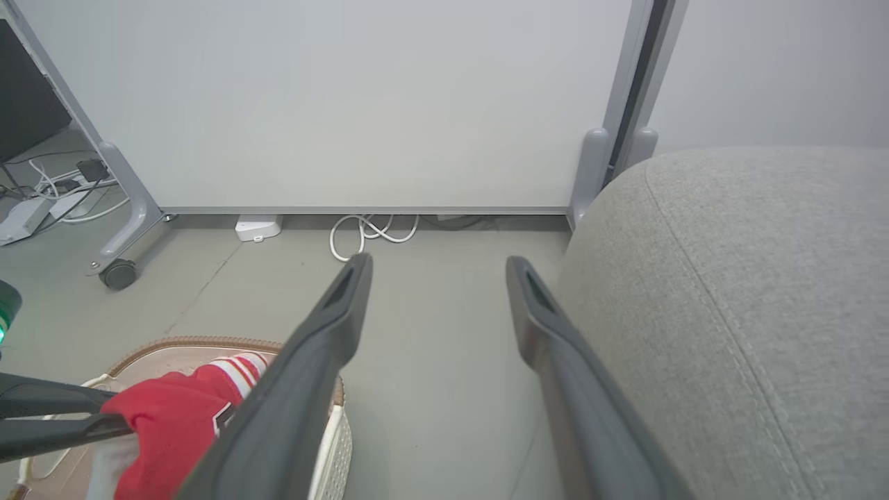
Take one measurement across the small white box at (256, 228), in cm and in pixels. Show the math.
Actual span ≈ 9.9 cm
Edges: (235, 228), (280, 228)
Span in pixels = 280 - 235 = 45 px
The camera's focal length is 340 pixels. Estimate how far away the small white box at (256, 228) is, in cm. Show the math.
Depth = focal length · actual span / span in pixels = 340 · 9.9 / 45 = 74.8 cm
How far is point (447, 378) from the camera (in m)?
0.51
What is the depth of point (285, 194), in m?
0.71
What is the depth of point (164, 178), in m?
0.71
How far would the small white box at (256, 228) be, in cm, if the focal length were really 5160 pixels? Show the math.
Depth = focal length · actual span / span in pixels = 5160 · 9.9 / 45 = 1135.2 cm
